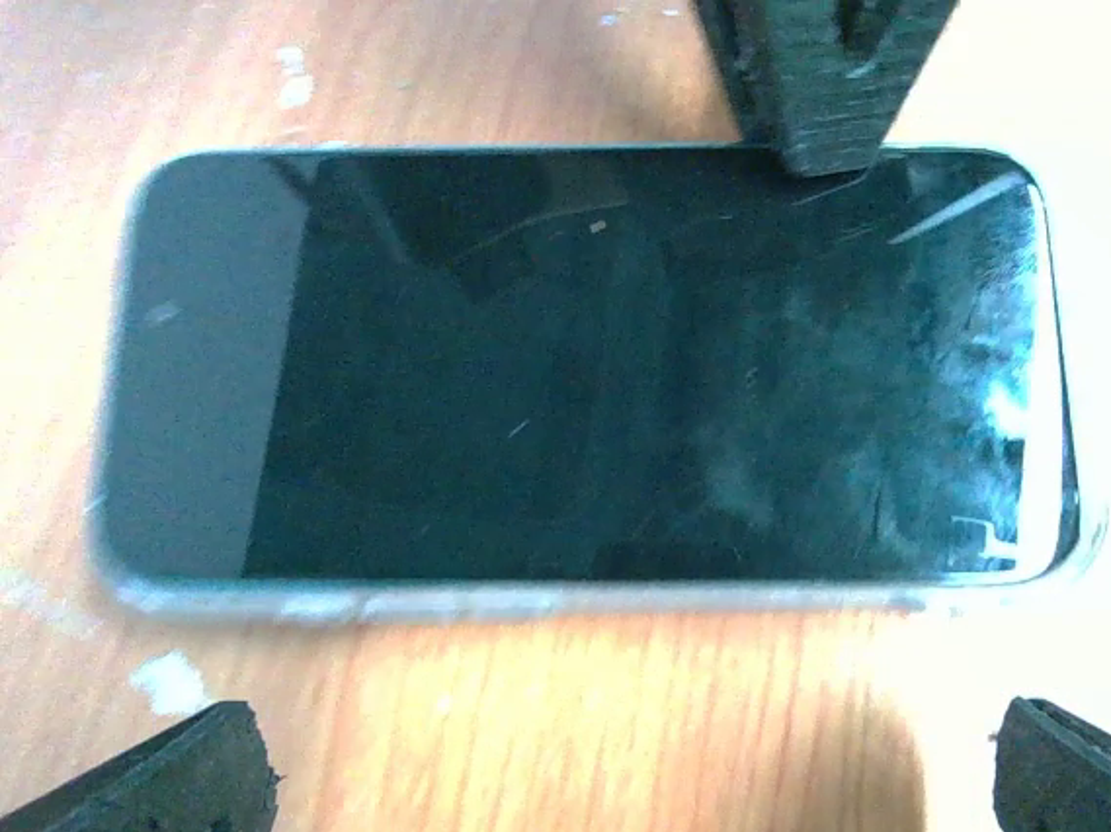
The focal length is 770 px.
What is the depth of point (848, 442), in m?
0.111
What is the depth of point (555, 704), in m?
0.114
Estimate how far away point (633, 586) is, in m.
0.107
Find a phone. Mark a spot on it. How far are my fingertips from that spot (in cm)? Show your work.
Where the fingertips would meet: at (629, 750), depth ≈ 9.5 cm
Phone: at (422, 381), depth ≈ 11.5 cm
Forward = object depth − fingertip depth = 11.5 − 9.5 = 2.0 cm
Right of the fingertips ≈ -3.1 cm
Down from the fingertips ≈ -4.8 cm
Total distance = √(forward² + right² + down²) = √(2.0² + (-3.1)² + (-4.8)²) = 6.1 cm
